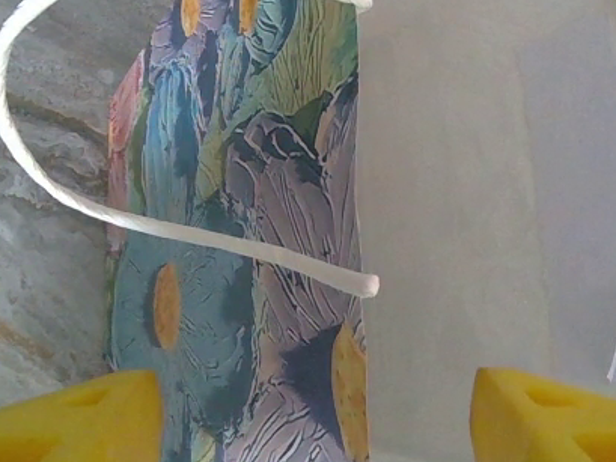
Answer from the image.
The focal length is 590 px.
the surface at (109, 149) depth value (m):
0.35
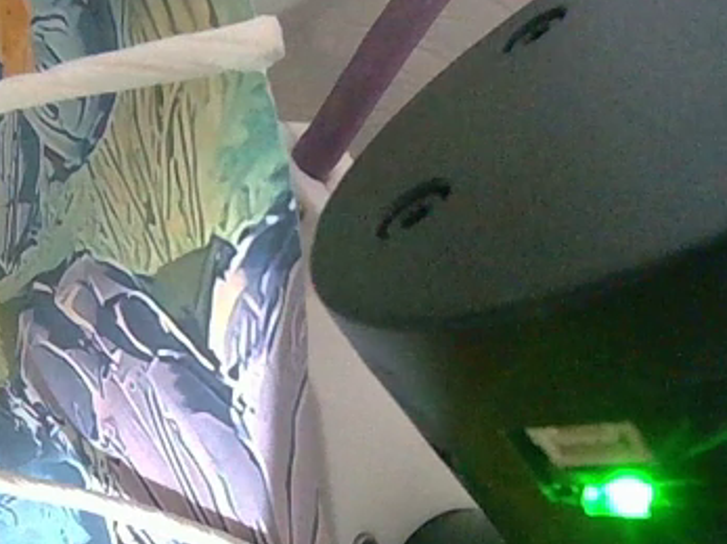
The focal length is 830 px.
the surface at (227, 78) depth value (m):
0.09
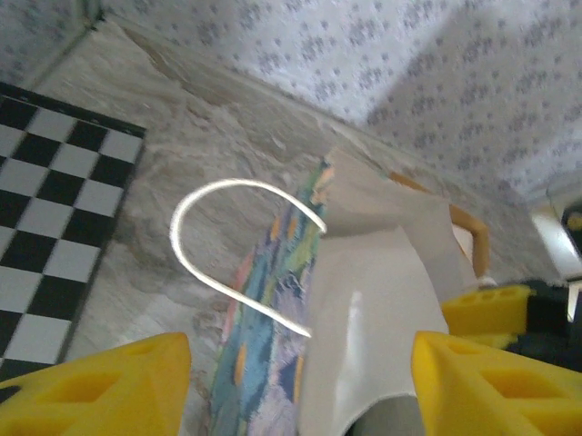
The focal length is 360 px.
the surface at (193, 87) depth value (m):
0.60
